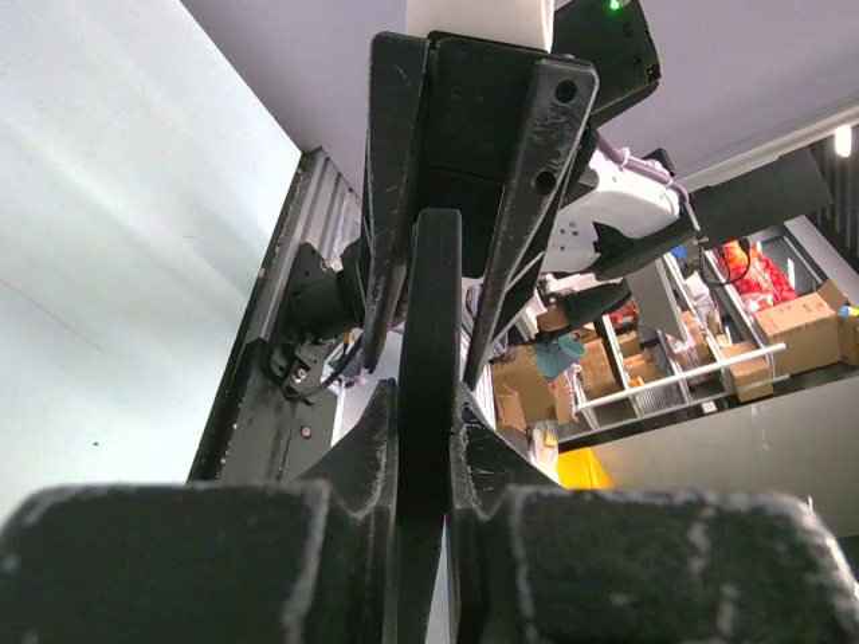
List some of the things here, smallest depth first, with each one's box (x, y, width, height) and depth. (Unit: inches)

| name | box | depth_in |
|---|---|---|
| teal bucket | [533, 335, 52, 46] | 138.7 |
| cardboard box | [493, 346, 79, 82] | 146.4 |
| cardboard box | [754, 292, 86, 84] | 150.9 |
| cardboard box | [721, 341, 53, 61] | 157.3 |
| red patterned bag | [723, 241, 74, 73] | 161.0 |
| white metal shelf | [573, 255, 214, 182] | 161.8 |
| cardboard box | [624, 350, 38, 34] | 166.0 |
| cardboard box | [617, 331, 25, 27] | 167.6 |
| cardboard box | [578, 339, 43, 61] | 169.3 |

